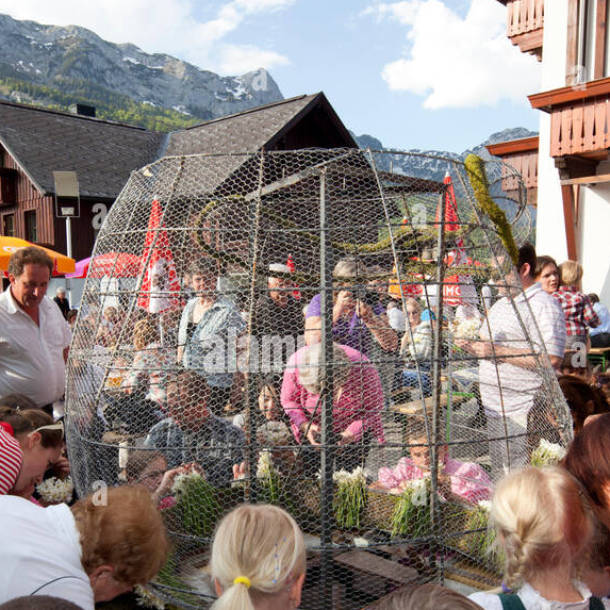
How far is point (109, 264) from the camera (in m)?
3.771
